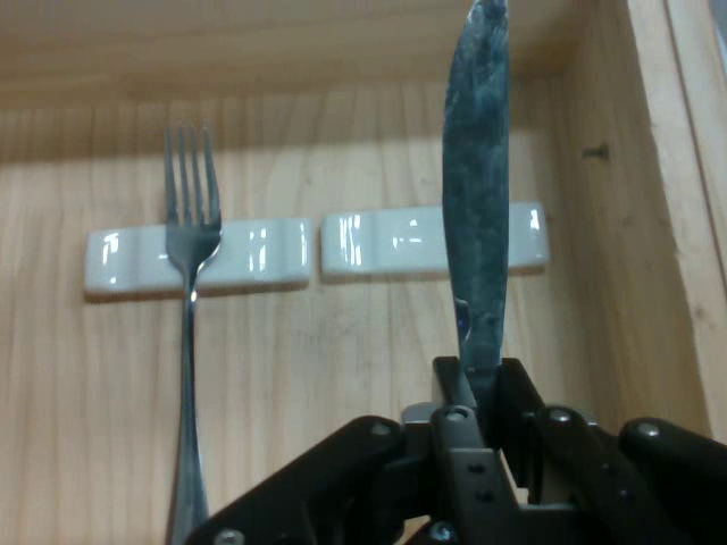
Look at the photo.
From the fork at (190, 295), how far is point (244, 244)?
3.7 centimetres.
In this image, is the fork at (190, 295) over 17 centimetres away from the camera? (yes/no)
Yes.
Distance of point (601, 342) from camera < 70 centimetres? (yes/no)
Yes.
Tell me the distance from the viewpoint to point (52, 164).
37.7 centimetres.
